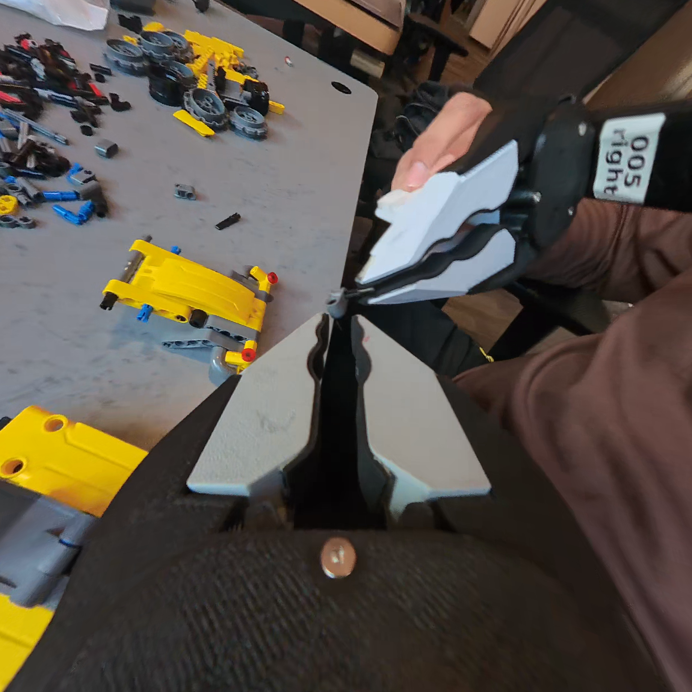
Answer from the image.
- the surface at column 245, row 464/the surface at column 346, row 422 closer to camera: The surface at column 245, row 464
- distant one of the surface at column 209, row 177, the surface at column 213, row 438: The surface at column 209, row 177
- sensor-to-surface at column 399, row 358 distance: 10.3 centimeters
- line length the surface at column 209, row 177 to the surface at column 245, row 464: 28.1 centimeters
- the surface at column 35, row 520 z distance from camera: 9.6 centimeters
